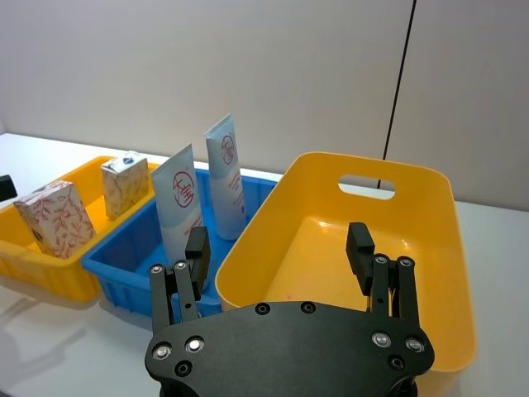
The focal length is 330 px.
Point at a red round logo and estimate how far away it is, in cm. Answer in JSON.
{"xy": [183, 188], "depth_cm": 33.0}
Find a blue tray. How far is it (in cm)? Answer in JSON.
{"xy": [138, 241], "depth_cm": 42.2}
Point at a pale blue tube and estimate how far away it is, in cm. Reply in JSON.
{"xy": [224, 174], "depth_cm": 40.9}
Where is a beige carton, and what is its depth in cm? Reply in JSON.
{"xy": [125, 184], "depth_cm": 47.2}
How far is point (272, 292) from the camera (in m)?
0.387
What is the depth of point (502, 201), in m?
0.529
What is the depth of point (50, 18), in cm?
62.6
